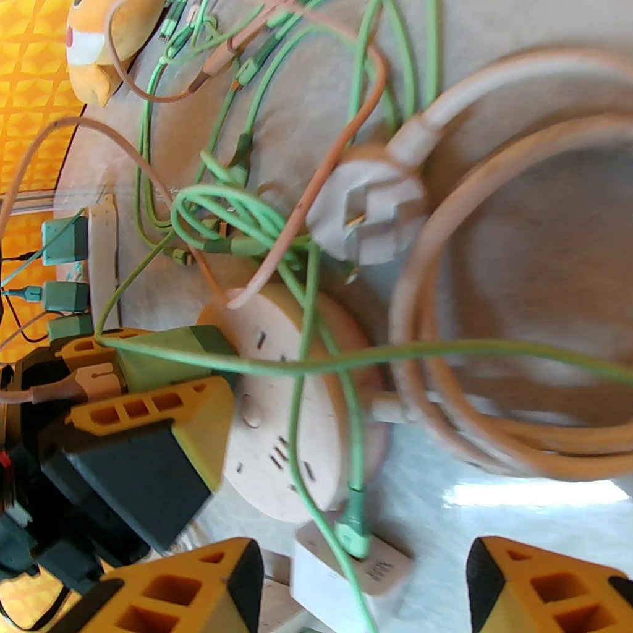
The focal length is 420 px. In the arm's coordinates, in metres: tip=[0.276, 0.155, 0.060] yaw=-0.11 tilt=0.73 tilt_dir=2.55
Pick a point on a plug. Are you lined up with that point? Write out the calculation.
Plug: pixel (321, 590)
Where the gripper would land if it went straight down: (464, 458)
Error right in the image ≈ -0.045 m
Error up in the image ≈ -0.068 m
Image right, in the arm's axes = (cos(yaw), sin(yaw)) = (cos(-0.11), sin(-0.11)) = (0.994, -0.110)
Image up, in the arm's axes = (-sin(yaw), cos(yaw)) = (0.110, 0.994)
Move = error right × image right + error up × image up = -0.045 × (0.994, -0.110) + (-0.068) × (0.110, 0.994) = (-0.052, -0.063) m
New position = tip + move = (0.276, 0.155) + (-0.052, -0.063) = (0.224, 0.092) m
Length of the move = √((-0.052)² + (-0.063)²) = 0.082 m
Lined up (within 0.02 m)? 0.082 ≥ 0.02, so no
